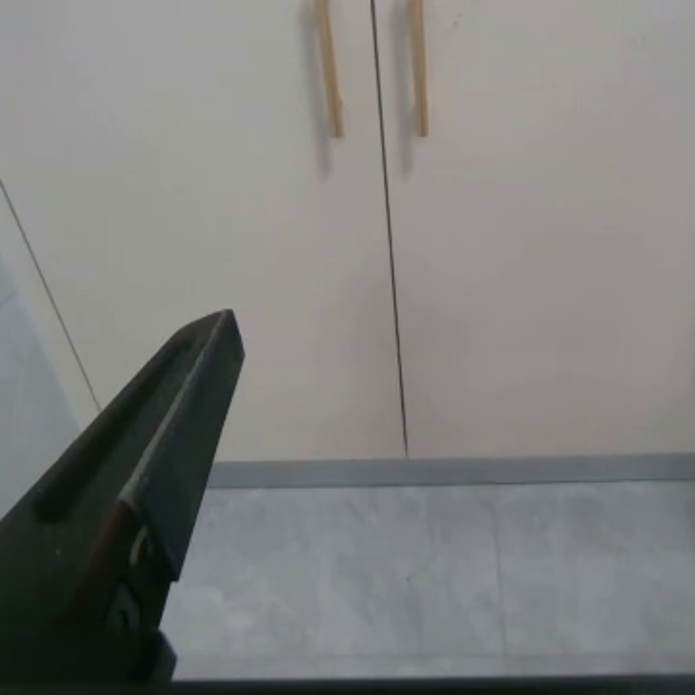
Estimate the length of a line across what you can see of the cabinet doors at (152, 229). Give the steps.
Actual span ≈ 39.3 cm
Edge pixels: (24, 239), (384, 212)
Span in the image = √((384 − 24)² + (239 − 212)²) = 361 px
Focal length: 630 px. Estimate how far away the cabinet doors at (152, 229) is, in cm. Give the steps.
Depth = focal length × actual span ÷ span in the image = 630 × 39.3 ÷ 361 = 68.6 cm
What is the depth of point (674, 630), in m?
0.814
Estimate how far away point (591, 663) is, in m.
0.782
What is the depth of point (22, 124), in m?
0.609
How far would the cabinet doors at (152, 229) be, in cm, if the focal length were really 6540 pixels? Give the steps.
Depth = focal length × actual span ÷ span in the image = 6540 × 39.3 ÷ 361 = 712.0 cm
